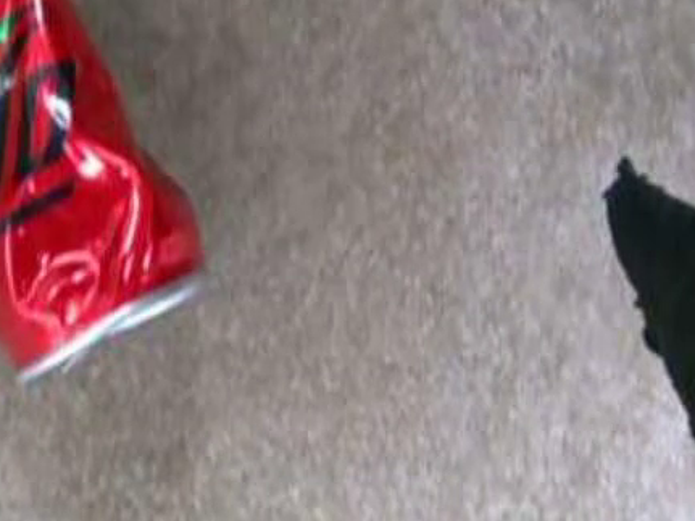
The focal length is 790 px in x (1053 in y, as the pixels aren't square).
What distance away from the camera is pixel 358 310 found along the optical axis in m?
0.25

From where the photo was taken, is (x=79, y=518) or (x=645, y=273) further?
(x=79, y=518)

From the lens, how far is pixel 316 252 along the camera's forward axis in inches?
9.57

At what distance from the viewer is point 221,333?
9.07 inches

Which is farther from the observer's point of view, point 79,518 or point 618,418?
point 618,418

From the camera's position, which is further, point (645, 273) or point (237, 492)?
point (237, 492)

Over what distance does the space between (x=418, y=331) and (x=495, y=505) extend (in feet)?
0.17

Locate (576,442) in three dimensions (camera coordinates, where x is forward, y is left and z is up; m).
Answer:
(0.289, -0.077, -0.047)

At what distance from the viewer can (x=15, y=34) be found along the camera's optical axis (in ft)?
0.53

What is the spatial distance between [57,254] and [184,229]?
0.097ft

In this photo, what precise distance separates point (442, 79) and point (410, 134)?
18 mm

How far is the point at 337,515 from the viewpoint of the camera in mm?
250

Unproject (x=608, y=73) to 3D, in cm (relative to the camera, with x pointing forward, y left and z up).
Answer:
(29.2, -9.0, 5.0)

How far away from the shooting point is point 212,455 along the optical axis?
23.0cm

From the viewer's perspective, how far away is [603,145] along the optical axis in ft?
0.96

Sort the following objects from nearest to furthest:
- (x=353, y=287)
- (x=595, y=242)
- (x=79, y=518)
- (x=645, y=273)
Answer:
1. (x=645, y=273)
2. (x=79, y=518)
3. (x=353, y=287)
4. (x=595, y=242)

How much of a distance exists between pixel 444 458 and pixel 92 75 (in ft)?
0.50

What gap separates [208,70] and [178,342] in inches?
2.37

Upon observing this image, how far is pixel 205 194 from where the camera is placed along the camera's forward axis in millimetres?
226

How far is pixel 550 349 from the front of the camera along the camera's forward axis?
11.16 inches

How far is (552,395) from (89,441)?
157 millimetres

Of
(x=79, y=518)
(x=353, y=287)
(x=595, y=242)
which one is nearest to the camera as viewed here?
(x=79, y=518)

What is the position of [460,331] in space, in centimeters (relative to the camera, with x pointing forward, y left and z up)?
(26.7, -3.5, -1.7)
